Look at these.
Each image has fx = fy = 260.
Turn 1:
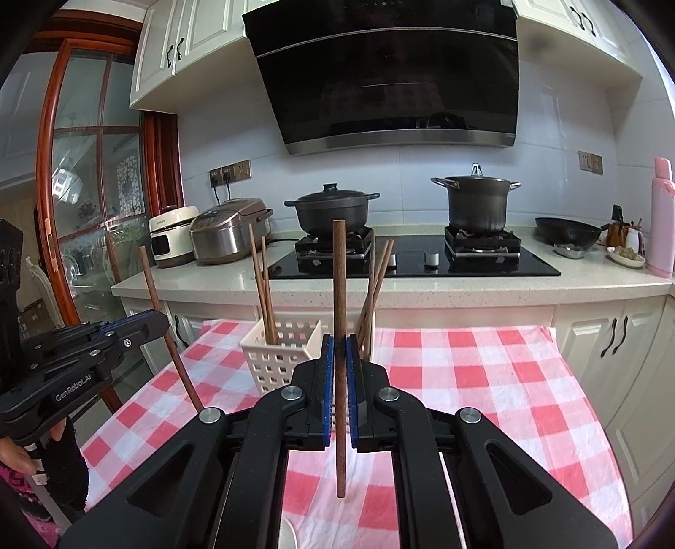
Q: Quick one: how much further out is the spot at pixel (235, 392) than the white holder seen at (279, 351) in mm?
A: 129 mm
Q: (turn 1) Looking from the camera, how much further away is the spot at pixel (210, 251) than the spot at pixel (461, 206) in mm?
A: 185 mm
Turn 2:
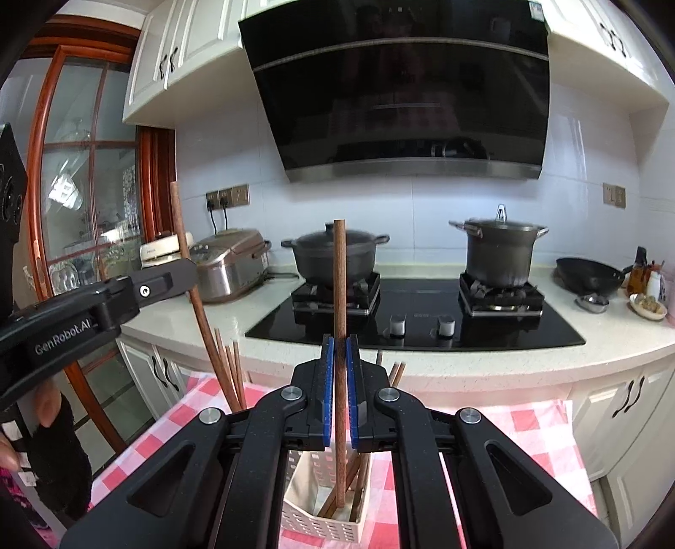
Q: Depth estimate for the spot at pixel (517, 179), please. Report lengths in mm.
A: 749 mm
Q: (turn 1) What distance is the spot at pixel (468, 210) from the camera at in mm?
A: 648 mm
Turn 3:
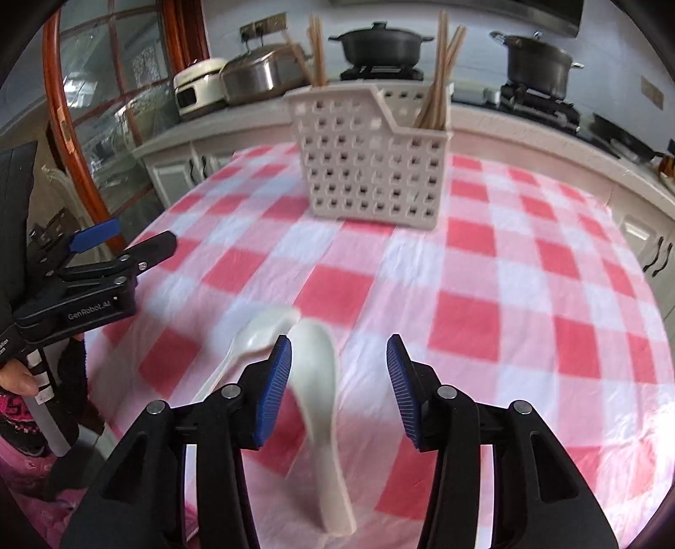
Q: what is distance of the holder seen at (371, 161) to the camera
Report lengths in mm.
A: 222 mm
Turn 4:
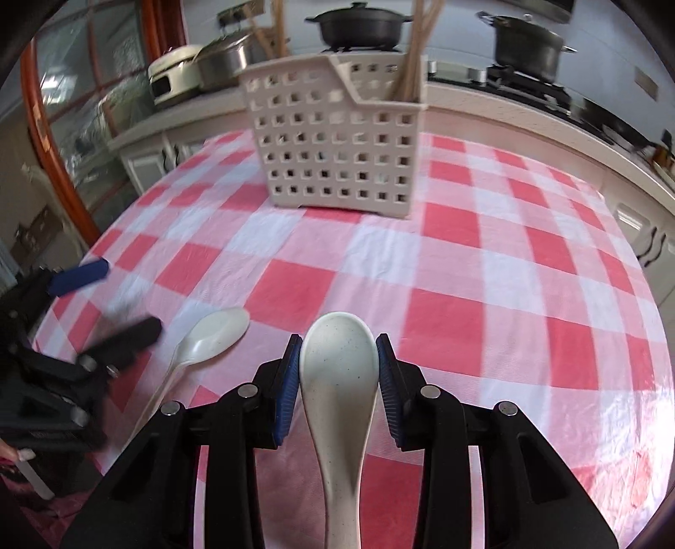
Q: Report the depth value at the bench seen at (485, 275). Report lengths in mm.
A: 184 mm
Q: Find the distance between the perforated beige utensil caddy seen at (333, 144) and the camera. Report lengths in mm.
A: 189 mm
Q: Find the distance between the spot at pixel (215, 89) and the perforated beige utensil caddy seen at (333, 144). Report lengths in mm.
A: 767 mm
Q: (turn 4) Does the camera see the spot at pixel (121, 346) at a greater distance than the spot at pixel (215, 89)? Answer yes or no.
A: No
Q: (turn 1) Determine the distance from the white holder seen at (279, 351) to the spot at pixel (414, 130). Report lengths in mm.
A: 883 mm
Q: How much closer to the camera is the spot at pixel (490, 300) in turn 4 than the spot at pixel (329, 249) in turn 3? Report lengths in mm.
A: 89 mm
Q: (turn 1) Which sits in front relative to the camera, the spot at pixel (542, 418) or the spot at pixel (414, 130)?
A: The spot at pixel (542, 418)
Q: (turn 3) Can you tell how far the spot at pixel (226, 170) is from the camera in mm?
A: 485 mm
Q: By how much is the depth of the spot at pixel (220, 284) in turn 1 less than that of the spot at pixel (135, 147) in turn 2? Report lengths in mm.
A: 262 mm
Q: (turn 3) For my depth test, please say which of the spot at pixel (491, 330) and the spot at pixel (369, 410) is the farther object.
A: The spot at pixel (491, 330)
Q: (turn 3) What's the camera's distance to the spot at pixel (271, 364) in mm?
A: 96 mm
